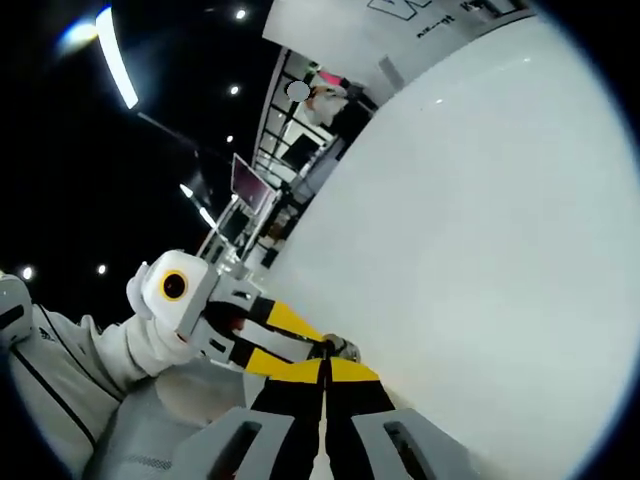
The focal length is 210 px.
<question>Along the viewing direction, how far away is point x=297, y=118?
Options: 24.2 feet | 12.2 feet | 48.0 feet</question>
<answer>12.2 feet</answer>
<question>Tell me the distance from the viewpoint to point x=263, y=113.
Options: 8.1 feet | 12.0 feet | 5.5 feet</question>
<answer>12.0 feet</answer>
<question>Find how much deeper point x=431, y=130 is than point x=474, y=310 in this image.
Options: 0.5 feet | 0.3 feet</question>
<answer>0.5 feet</answer>
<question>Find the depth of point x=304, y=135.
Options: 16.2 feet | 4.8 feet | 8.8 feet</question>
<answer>8.8 feet</answer>
